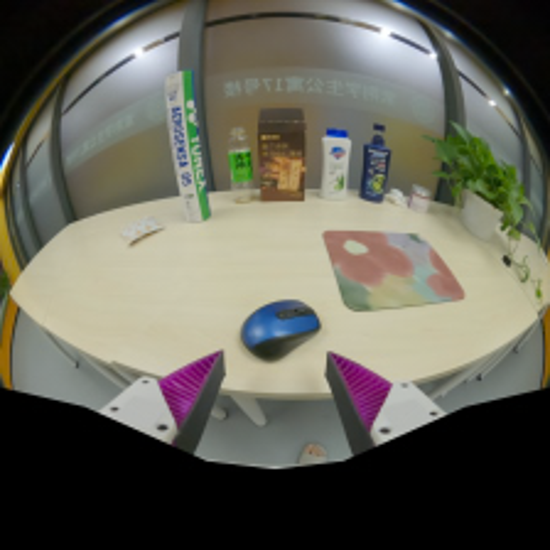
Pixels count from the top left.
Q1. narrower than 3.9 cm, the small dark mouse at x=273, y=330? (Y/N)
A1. N

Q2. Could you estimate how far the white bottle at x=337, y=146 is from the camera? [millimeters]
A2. around 458 mm

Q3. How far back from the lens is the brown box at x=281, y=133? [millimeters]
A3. around 434 mm

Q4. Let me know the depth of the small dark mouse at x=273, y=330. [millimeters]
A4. around 216 mm

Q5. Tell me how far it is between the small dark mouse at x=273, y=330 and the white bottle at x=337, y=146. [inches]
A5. around 18.9 in

